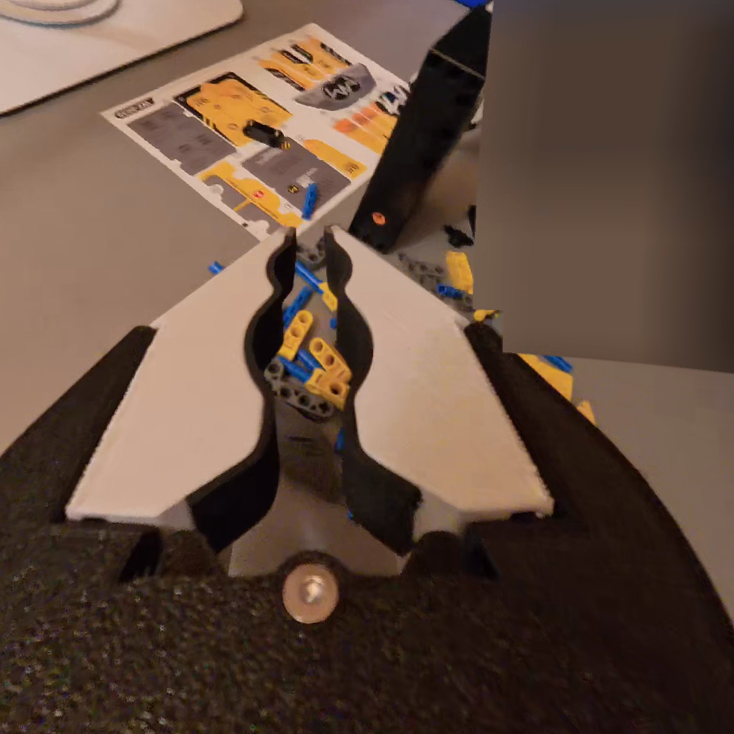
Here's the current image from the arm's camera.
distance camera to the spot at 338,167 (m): 0.27
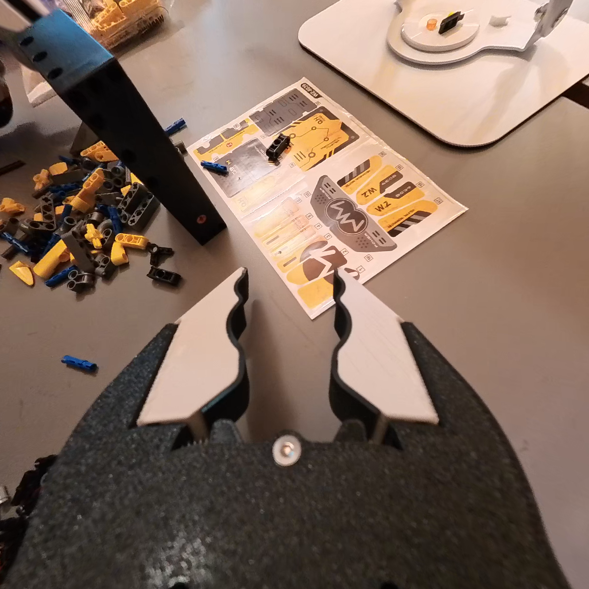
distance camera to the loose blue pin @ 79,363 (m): 0.16
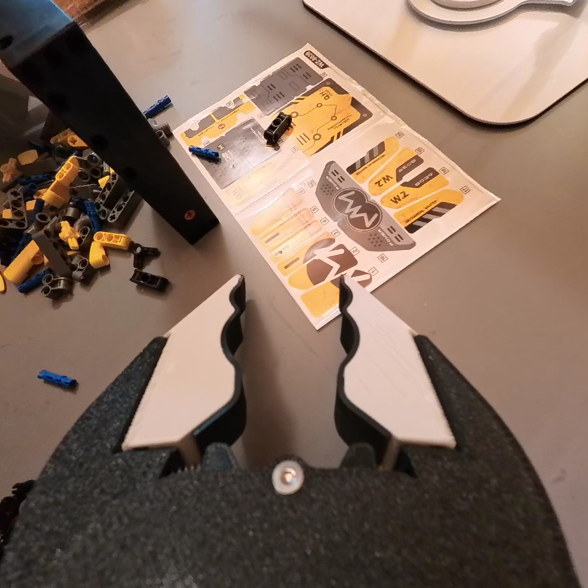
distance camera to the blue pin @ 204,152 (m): 0.20
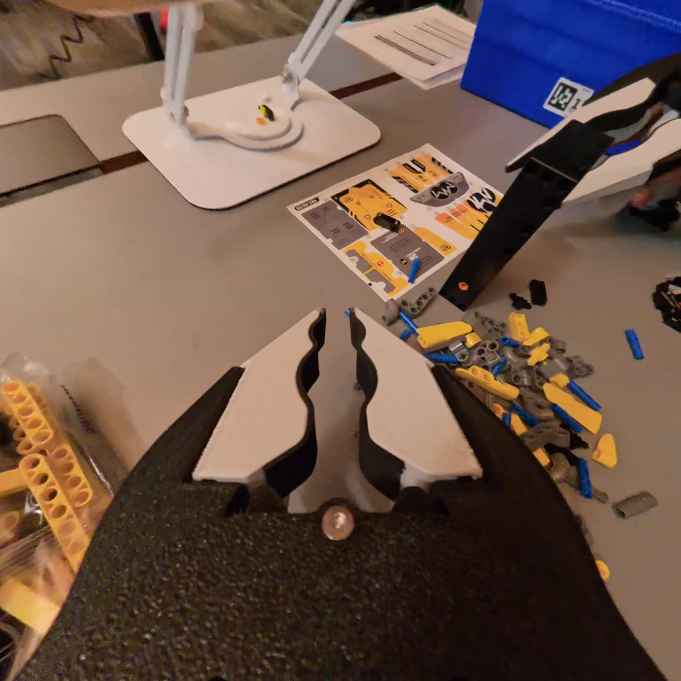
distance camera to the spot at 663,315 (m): 0.23
